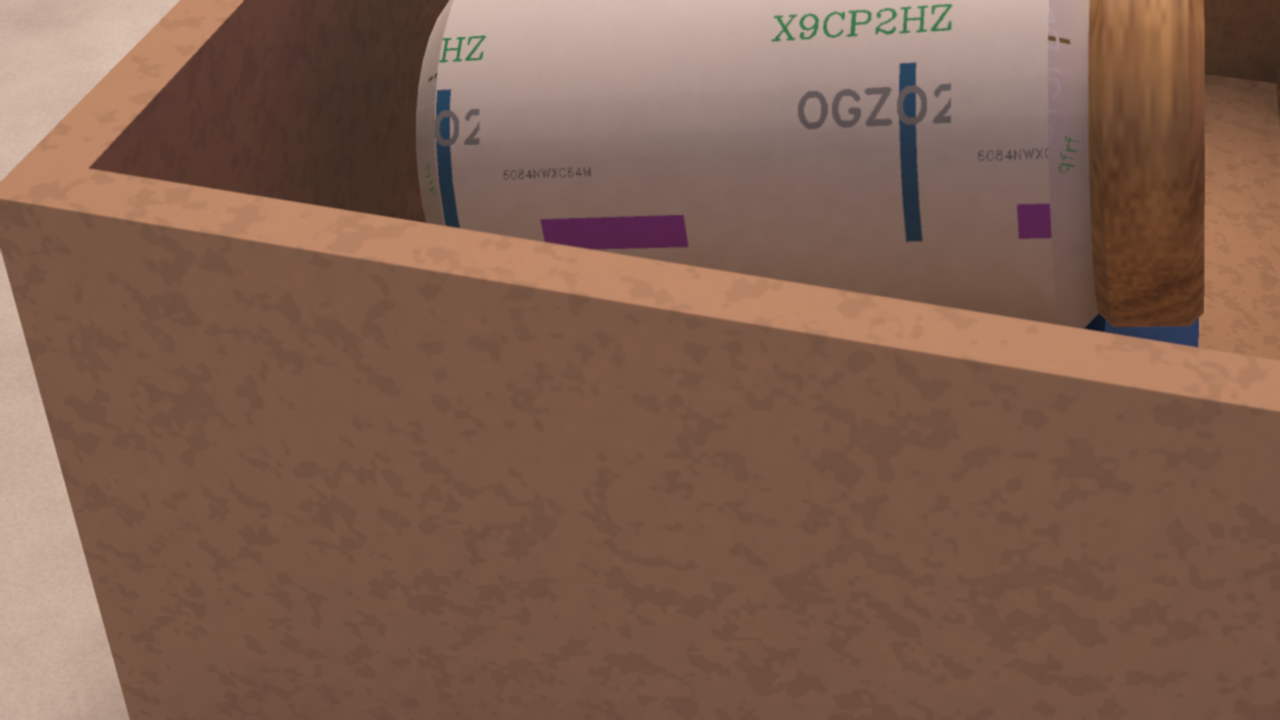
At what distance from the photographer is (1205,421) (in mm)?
182

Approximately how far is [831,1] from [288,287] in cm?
8.9

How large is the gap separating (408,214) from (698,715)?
137 millimetres

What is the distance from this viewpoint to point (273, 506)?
0.228 meters

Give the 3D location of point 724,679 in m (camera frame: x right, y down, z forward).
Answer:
(0.011, 0.043, 0.227)

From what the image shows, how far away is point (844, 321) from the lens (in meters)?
0.189

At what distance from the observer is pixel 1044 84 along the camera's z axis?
8.94 inches

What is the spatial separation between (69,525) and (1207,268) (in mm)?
259

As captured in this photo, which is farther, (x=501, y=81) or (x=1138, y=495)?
(x=501, y=81)

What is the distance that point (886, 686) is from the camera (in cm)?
22.0

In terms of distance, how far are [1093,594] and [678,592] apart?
0.052m

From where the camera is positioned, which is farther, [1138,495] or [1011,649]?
[1011,649]

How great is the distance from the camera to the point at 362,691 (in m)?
0.249

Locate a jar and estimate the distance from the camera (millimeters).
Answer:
(840, 143), 236 millimeters

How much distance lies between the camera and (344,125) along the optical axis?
0.957 feet

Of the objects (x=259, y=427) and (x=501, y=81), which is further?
(x=501, y=81)

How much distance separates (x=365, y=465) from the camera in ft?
0.718

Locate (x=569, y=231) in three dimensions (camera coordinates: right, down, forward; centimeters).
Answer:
(-1.1, -1.9, 25.3)
